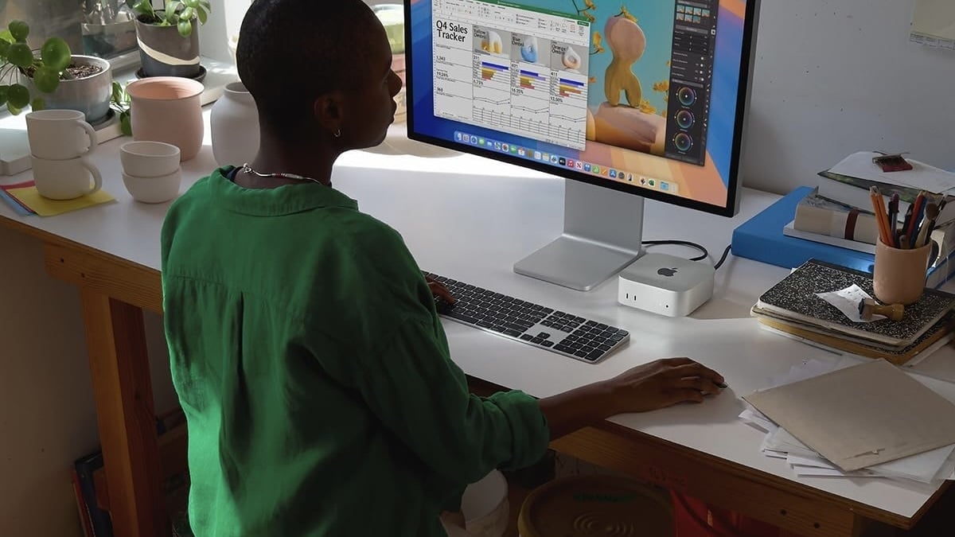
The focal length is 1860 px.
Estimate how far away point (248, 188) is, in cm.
247.8
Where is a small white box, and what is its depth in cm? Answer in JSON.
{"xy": [665, 285], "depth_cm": 290.8}
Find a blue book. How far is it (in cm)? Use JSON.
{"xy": [787, 247], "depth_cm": 308.3}
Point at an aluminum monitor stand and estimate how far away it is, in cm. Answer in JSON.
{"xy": [589, 238], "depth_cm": 313.2}
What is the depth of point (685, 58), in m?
2.829
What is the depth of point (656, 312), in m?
2.920
